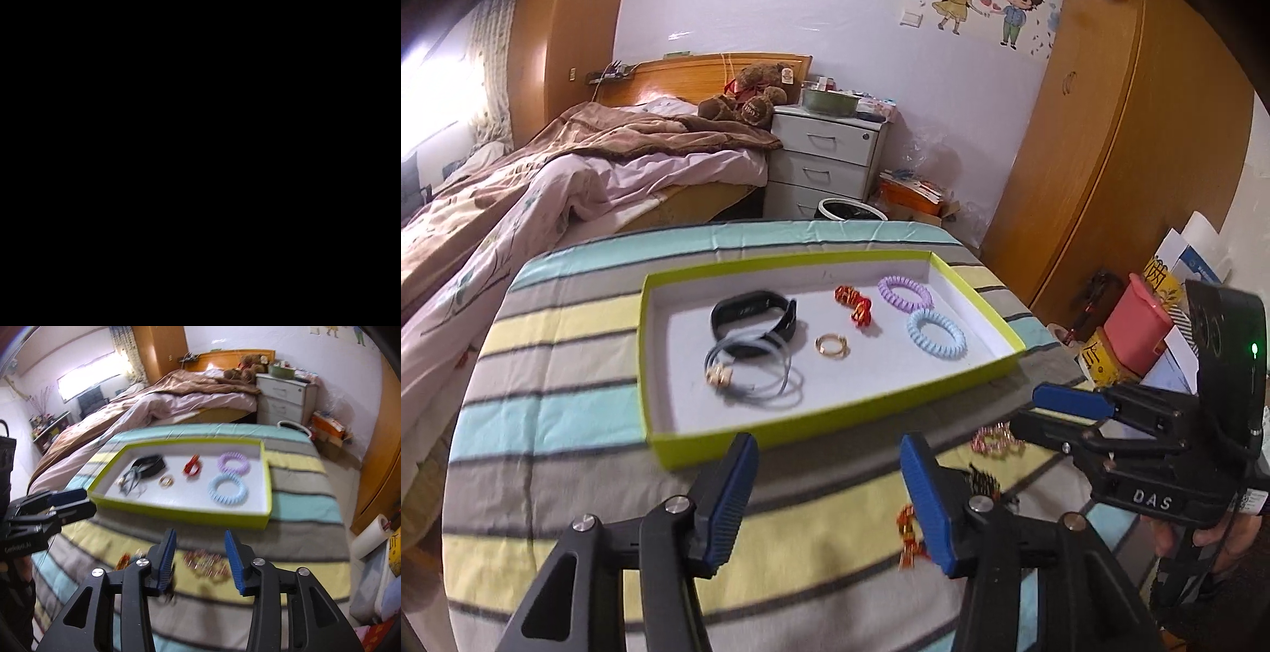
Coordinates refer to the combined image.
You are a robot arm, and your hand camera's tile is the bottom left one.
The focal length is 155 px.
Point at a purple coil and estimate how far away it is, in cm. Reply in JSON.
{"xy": [233, 461], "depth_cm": 25.5}
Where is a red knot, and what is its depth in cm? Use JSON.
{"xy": [192, 466], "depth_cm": 23.8}
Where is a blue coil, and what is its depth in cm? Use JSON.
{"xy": [228, 490], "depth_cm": 21.4}
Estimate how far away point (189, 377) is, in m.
1.411
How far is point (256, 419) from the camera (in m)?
1.141
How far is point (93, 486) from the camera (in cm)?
23.0
